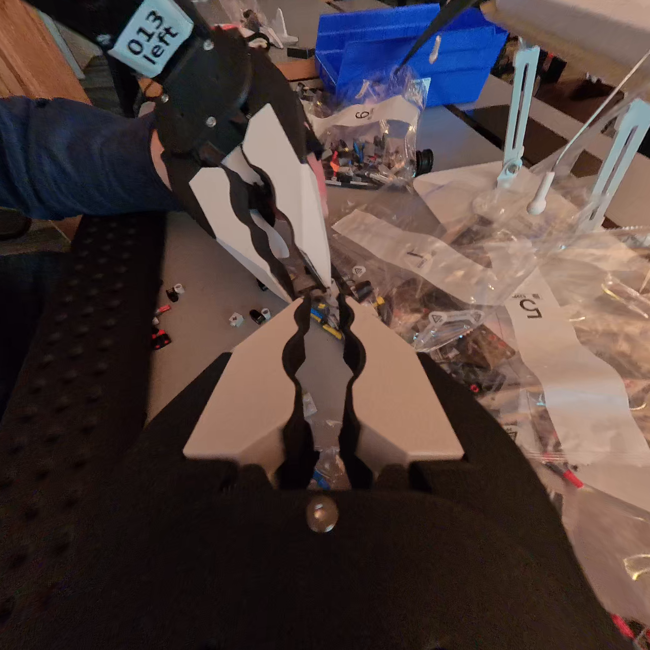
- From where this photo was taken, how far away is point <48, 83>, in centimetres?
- 50.3 centimetres
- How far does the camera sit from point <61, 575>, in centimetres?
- 14.6 centimetres
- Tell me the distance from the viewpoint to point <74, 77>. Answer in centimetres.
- 57.8 centimetres
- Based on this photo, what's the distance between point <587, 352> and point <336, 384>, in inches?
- 7.0 inches
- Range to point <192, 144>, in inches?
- 6.3 inches
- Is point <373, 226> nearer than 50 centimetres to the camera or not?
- yes
